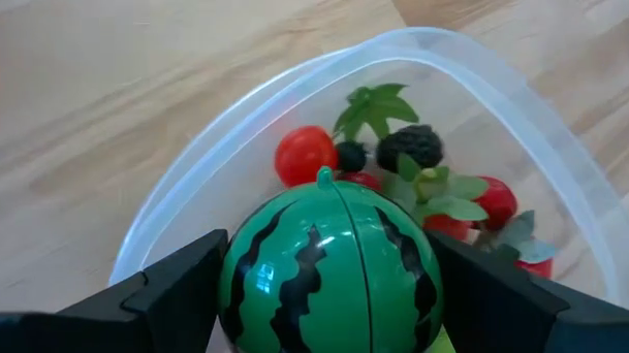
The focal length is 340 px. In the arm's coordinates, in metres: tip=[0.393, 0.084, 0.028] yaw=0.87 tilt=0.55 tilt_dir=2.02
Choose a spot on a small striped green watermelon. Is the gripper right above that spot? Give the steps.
Small striped green watermelon: at (332, 289)
Where the gripper would land: (332, 247)
Gap right in the image: about -0.012 m
Gap up in the image: about -0.007 m
Image right, in the arm's axes = (cos(yaw), sin(yaw)) = (cos(0.87), sin(0.87)) = (0.645, 0.764)
Image up, in the arm's axes = (-sin(yaw), cos(yaw)) = (-0.764, 0.645)
Move = gap right * image right + gap up * image up = -0.012 * (0.645, 0.764) + (-0.007) * (-0.764, 0.645) = (-0.002, -0.014) m
Target = tip + move = (0.393, 0.084) + (-0.002, -0.014) = (0.391, 0.070) m
Distance to move = sqrt((-0.002)^2 + (-0.014)^2) = 0.014 m
Lined up (within 0.02 m)? 0.014 < 0.02, so yes
